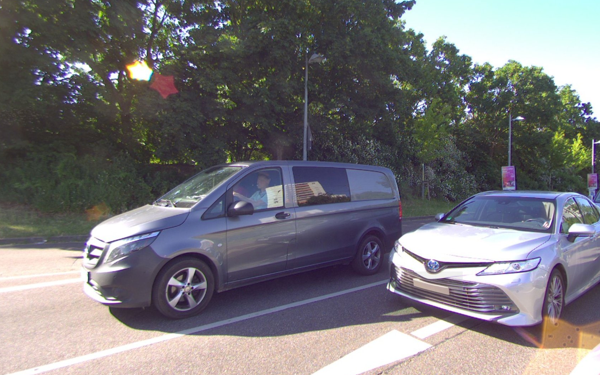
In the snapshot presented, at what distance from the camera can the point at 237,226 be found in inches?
175

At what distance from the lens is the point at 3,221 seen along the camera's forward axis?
10.5 meters

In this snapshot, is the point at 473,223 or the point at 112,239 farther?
the point at 473,223

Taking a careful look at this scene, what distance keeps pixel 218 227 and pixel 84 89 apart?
981cm

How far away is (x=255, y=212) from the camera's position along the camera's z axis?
15.1 ft

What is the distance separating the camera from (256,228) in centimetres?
462

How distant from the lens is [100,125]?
1589 centimetres

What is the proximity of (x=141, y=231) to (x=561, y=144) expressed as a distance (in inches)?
1664

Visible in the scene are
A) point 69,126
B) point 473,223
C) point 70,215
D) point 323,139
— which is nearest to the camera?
point 473,223

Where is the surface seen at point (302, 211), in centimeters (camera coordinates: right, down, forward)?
(4, 33, 503)

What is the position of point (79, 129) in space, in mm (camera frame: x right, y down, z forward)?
(-9258, -2356, 15122)

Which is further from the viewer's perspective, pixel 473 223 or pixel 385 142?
pixel 385 142

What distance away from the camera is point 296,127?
49.2 ft

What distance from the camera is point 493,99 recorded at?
27352 millimetres

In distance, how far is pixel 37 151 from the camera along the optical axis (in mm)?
13642

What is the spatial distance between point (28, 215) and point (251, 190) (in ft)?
29.9

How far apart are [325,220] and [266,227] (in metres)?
1.05

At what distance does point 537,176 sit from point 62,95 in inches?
1657

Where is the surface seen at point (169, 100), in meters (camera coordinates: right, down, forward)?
(-4.34, -2.80, 11.87)

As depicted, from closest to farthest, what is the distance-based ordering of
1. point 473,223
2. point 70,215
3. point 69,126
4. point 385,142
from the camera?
point 473,223
point 70,215
point 69,126
point 385,142

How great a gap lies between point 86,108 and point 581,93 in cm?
5822

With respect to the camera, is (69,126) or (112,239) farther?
(69,126)

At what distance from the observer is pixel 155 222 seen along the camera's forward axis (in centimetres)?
401
